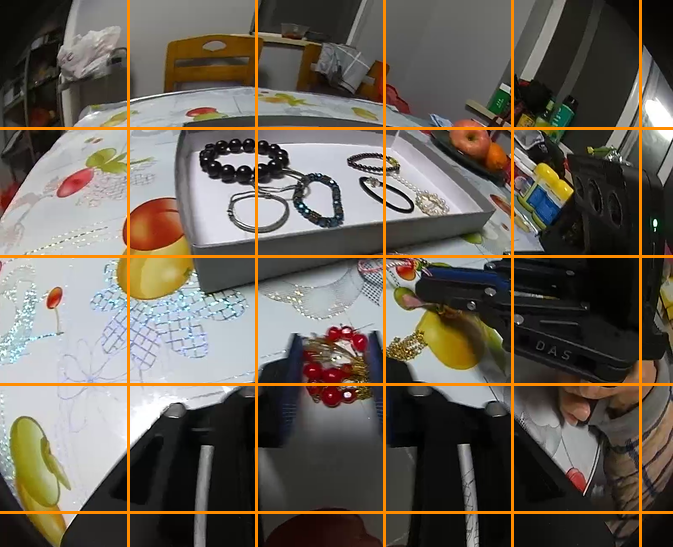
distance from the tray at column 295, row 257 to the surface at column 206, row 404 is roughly 9 cm
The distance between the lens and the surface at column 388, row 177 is 28 cm.
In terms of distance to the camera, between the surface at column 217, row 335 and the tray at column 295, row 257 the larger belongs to the tray at column 295, row 257.
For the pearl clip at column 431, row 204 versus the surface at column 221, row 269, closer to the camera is the surface at column 221, row 269.
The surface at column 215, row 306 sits 13 cm from the camera.
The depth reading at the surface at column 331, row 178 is 23 cm.
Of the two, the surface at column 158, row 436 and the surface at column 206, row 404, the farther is the surface at column 206, row 404.
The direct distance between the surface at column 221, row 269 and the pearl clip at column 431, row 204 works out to 23 cm.
